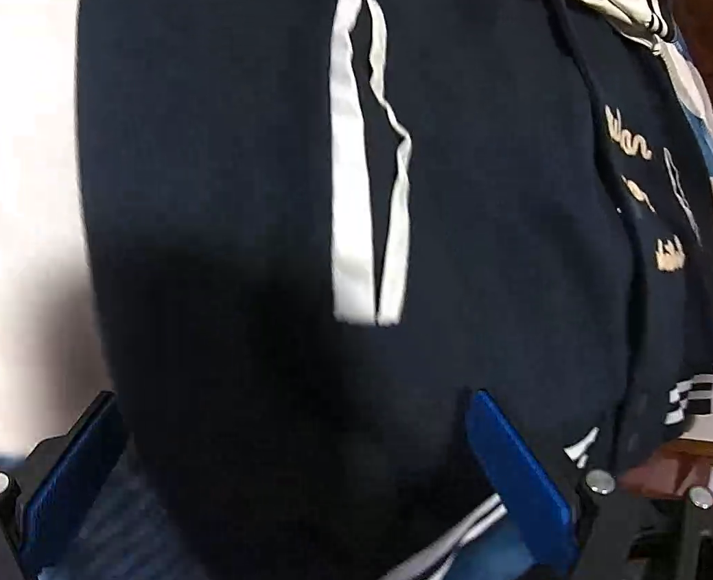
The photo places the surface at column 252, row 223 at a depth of 11.5 cm.
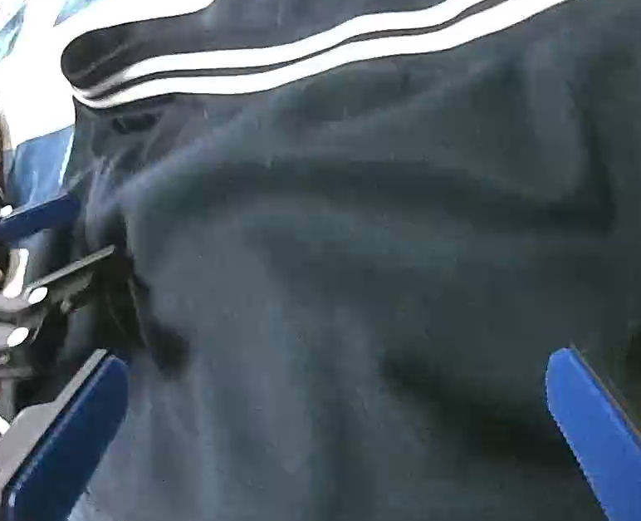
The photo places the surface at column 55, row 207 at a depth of 32.7 cm.
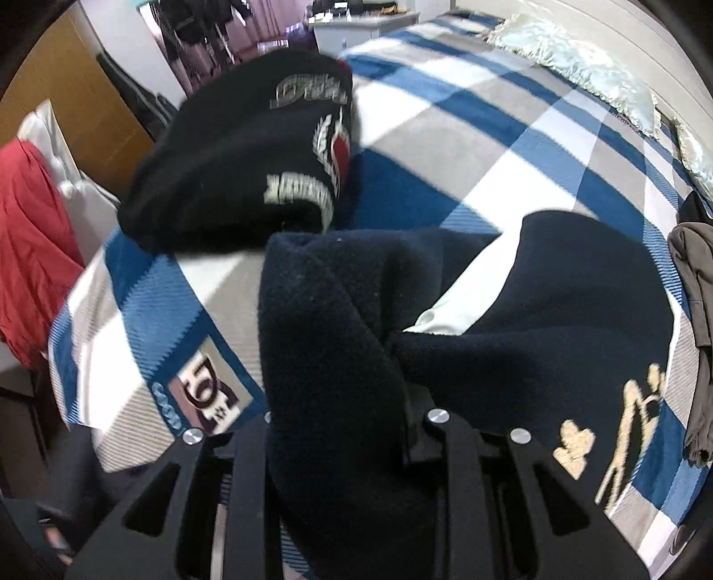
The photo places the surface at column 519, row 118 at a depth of 35.9 cm.
